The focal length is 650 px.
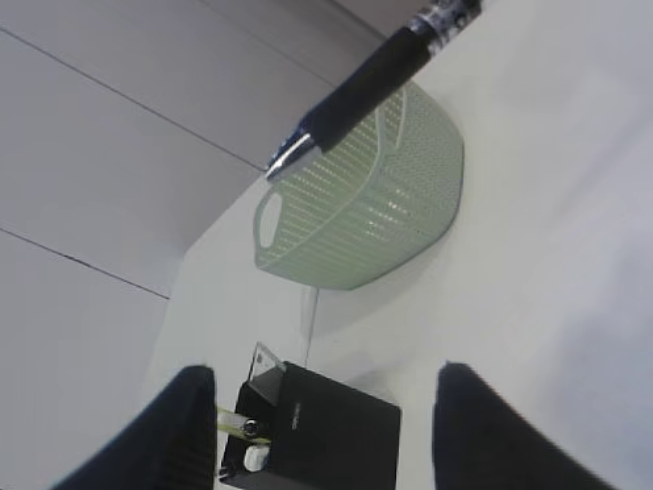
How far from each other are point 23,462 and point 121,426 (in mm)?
163

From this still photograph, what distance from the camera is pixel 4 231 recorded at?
110.5 centimetres

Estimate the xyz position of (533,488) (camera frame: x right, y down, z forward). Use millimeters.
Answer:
(25, 29, 79)

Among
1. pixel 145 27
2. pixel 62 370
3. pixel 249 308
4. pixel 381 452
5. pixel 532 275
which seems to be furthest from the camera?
pixel 145 27

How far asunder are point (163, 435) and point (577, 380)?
315mm

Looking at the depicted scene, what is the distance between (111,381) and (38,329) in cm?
14.8

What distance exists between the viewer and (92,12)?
1371 millimetres

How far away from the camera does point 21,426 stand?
3.310 ft

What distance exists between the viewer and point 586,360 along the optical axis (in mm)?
359

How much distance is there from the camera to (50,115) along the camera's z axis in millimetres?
1229

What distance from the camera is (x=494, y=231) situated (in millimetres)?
479

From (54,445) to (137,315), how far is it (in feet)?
0.856

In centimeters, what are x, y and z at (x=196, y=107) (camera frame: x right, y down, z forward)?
(-28.8, -30.6, 143.0)

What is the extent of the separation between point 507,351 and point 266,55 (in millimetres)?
1342

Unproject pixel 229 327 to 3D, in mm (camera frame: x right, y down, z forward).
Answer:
(-133, 113, 888)

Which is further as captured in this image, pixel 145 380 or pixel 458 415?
pixel 145 380

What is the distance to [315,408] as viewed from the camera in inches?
17.37

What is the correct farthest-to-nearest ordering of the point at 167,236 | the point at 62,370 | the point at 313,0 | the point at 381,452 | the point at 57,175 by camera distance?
the point at 313,0 > the point at 167,236 > the point at 57,175 > the point at 62,370 > the point at 381,452

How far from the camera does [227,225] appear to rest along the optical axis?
3.675 feet

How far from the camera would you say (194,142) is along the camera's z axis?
4.575 ft

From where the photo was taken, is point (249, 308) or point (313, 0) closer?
point (249, 308)

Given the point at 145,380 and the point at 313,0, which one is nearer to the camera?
the point at 145,380

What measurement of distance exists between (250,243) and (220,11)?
85.1 cm
